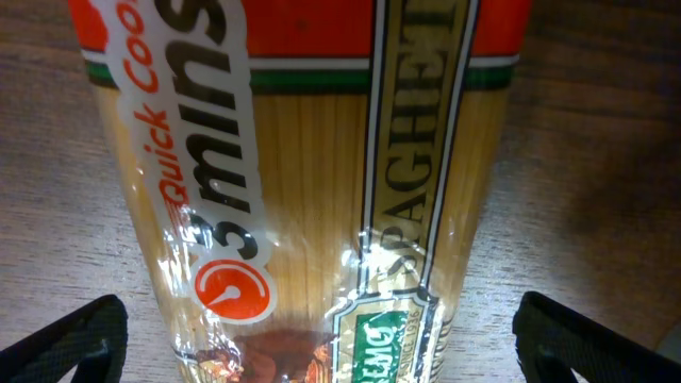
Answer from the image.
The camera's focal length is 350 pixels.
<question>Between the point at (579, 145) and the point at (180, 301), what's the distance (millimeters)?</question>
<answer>113 mm.</answer>
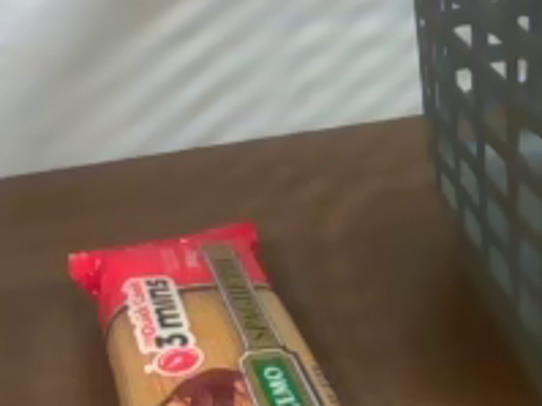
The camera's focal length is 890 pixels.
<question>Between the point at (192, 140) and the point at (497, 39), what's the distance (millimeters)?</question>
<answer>326 mm.</answer>
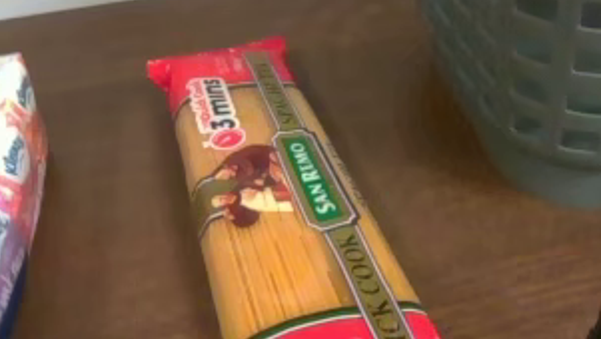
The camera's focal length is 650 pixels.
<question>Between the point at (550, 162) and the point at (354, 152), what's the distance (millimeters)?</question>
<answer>112 mm.</answer>
